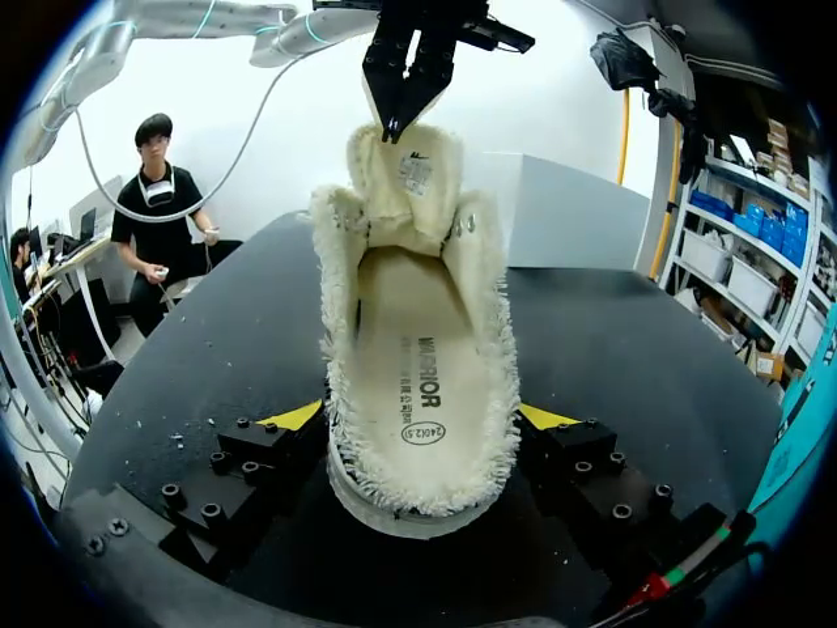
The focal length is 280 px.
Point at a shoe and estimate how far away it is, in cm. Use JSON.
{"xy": [420, 340], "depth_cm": 14.7}
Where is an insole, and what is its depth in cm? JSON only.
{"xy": [420, 382], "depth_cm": 12.6}
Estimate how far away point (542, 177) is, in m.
0.274
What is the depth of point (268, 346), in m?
0.172
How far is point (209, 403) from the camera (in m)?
0.120
